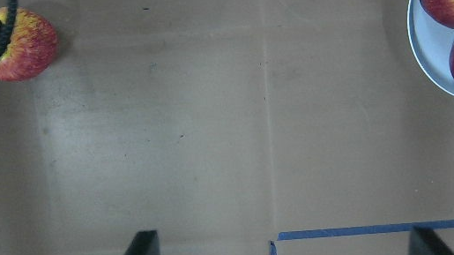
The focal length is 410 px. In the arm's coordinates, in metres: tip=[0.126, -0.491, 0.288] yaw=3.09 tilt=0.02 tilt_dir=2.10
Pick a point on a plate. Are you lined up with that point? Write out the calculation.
Plate: at (432, 38)
Spot straight below the gripper: (262, 114)
Offset right in the image ≈ 0.176 m
Offset up in the image ≈ 0.077 m
Image right, in the arm's axes = (cos(yaw), sin(yaw)) = (cos(3.09), sin(3.09)) = (-0.999, 0.052)
Image up, in the arm's axes = (-sin(yaw), cos(yaw)) = (-0.052, -0.999)
Move = offset right × image right + offset up × image up = 0.176 × (-0.999, 0.052) + 0.077 × (-0.052, -0.999) = (-0.180, -0.068) m
New position = tip + move = (0.126, -0.491) + (-0.180, -0.068) = (-0.054, -0.559) m
Length of the move = √((-0.180)² + (-0.068)²) = 0.192 m
Lined up (within 0.02 m)? 0.192 ≥ 0.02, so no
